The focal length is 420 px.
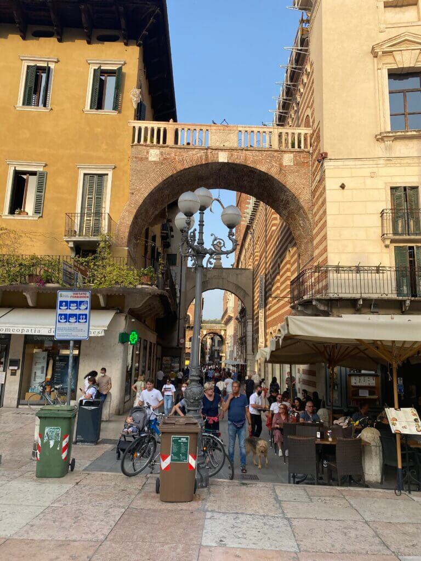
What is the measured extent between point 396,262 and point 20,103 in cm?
1643

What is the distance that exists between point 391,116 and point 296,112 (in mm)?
6845

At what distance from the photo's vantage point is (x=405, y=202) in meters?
14.9

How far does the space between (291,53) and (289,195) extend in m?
8.12

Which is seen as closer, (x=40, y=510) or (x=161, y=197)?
(x=40, y=510)

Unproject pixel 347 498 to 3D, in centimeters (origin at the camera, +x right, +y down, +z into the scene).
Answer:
(207, 330, 640)

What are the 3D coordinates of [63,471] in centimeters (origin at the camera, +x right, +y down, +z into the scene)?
(-243, 316, 700)

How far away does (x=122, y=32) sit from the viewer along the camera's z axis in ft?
60.2

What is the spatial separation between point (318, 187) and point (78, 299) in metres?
11.5

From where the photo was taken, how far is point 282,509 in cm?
580

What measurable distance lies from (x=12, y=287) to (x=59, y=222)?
3.37 m

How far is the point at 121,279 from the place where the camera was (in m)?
16.1

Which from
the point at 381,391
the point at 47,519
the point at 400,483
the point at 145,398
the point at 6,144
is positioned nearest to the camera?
the point at 47,519

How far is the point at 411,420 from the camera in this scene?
697 centimetres

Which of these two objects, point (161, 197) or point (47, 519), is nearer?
point (47, 519)

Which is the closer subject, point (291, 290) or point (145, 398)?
point (145, 398)

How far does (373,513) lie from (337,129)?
13551mm

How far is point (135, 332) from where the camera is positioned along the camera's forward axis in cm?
1645

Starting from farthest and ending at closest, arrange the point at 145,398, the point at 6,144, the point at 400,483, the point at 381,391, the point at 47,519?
the point at 6,144, the point at 381,391, the point at 145,398, the point at 400,483, the point at 47,519

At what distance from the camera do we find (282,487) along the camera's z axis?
6934mm

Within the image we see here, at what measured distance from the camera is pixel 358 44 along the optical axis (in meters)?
16.1

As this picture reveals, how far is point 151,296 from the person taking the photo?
53.7 ft

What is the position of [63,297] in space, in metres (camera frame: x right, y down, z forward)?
(-2.87, 0.33, 8.29)
